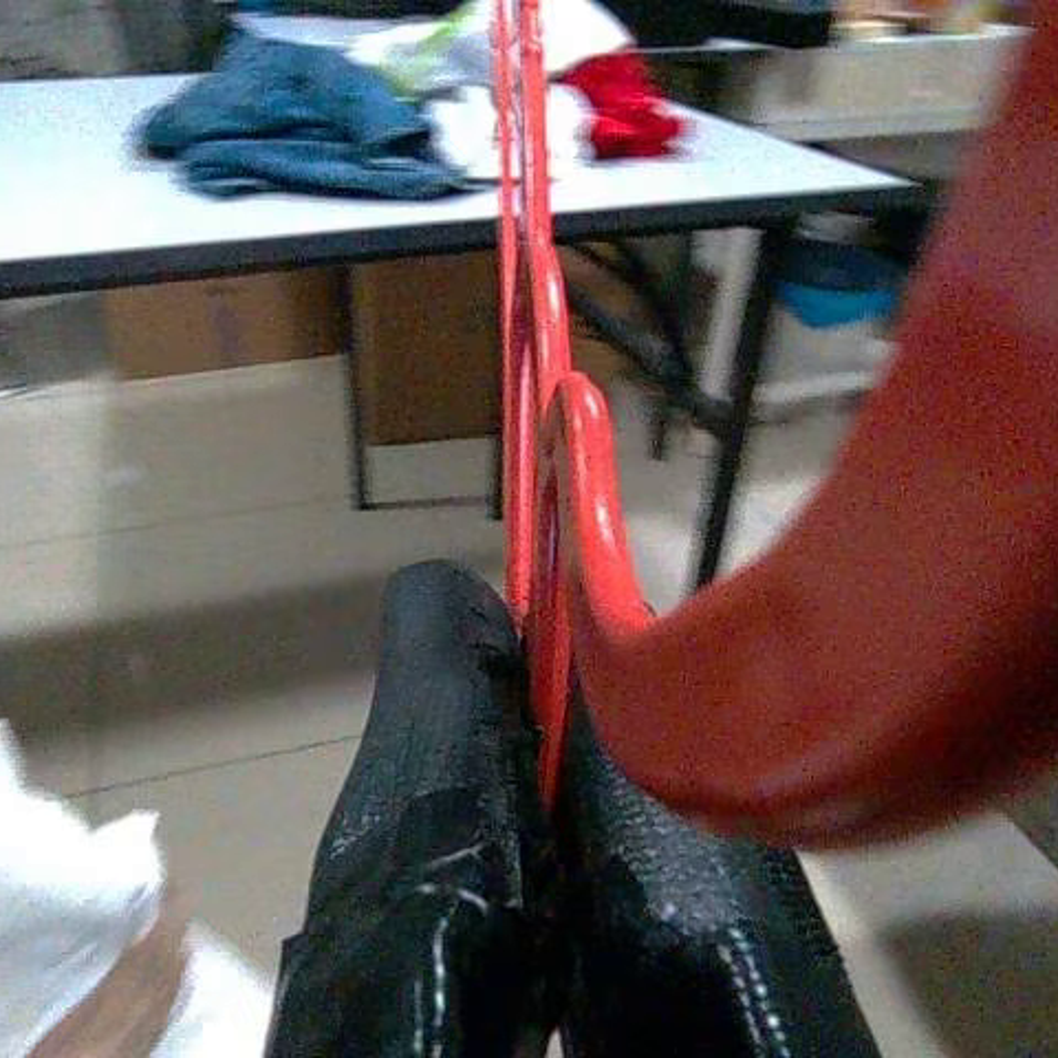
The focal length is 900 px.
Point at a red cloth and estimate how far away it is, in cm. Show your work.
Position in the image: (633, 126)
Endpoints: (603, 55), (648, 156)
Size in the image = √((648 − 603)² + (156 − 55)²) = 111 px
Real size ≈ 8.4 cm
Distance from the camera = focal length × real size ÷ size in the image = 900 × 8.4 ÷ 111 = 68.1 cm
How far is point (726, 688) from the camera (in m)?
0.061
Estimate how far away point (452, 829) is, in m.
0.062
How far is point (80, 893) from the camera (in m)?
0.345
